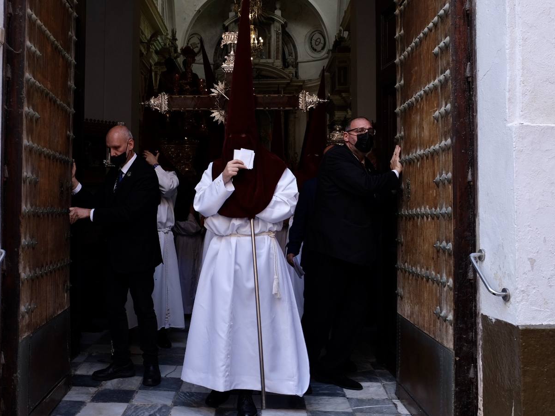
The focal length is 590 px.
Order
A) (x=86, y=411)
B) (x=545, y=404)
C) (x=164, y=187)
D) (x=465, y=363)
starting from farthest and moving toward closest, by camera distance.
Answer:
(x=164, y=187), (x=86, y=411), (x=465, y=363), (x=545, y=404)

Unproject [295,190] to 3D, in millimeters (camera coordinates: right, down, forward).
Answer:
(118, -118, 3943)

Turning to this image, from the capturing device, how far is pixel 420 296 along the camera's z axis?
12.1 ft

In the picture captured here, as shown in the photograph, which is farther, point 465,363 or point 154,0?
point 154,0

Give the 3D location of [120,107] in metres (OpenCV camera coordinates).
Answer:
(-2.32, -1.48, 8.74)

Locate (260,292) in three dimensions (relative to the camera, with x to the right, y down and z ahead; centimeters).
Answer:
(-11, 56, 391)

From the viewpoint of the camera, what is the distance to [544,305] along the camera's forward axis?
2.64m

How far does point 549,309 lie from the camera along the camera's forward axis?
264 centimetres

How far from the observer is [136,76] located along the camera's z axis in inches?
353

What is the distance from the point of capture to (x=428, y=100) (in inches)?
141

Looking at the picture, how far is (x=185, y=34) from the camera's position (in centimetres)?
1558

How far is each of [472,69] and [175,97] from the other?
349cm

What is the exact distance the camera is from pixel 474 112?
121 inches

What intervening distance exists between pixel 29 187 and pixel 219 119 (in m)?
2.09

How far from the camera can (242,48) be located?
12.2 feet

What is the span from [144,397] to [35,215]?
1.49 m

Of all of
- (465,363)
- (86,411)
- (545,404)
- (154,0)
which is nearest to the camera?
(545,404)

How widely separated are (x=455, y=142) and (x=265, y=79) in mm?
13653

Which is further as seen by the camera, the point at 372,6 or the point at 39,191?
the point at 372,6

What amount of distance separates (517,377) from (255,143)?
2024mm

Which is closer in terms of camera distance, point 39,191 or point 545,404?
point 545,404

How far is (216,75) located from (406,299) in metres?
13.6

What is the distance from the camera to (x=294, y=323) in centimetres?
395
